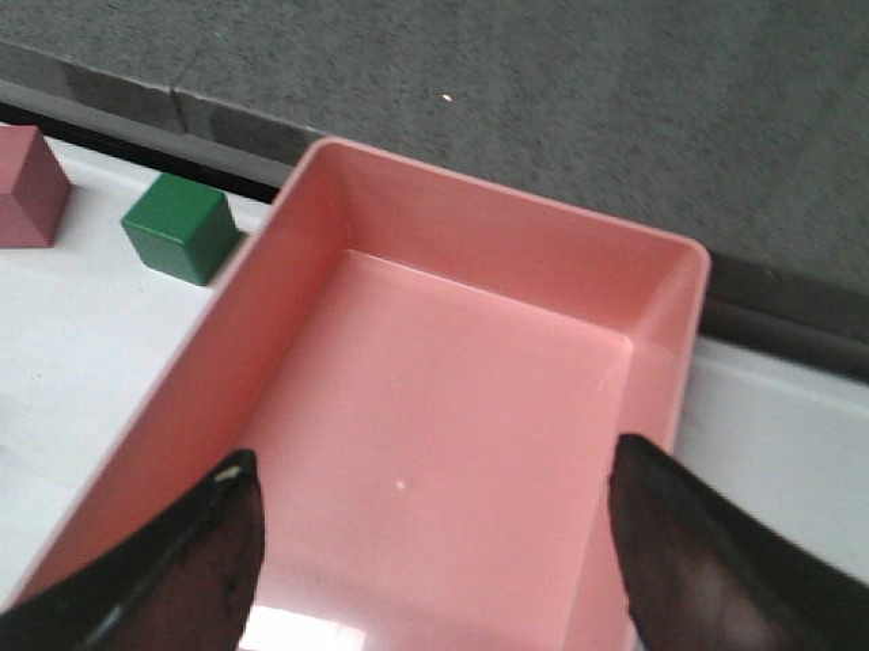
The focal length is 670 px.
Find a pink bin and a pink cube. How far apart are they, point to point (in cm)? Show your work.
Pink bin: at (432, 346), depth ≈ 44.5 cm
Pink cube: at (34, 183), depth ≈ 45.1 cm
Gap in the image plane ≈ 28.7 cm
Depth gap = 45.1 - 44.5 = 0.6 cm
Straight-line distance = √(gap in the image plane² + depth gap²) = √(28.7² + 0.6²) = 28.7 cm
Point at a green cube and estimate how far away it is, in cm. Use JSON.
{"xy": [182, 231], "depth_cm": 42.6}
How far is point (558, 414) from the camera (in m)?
0.42
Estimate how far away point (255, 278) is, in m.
0.37
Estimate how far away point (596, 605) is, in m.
0.32
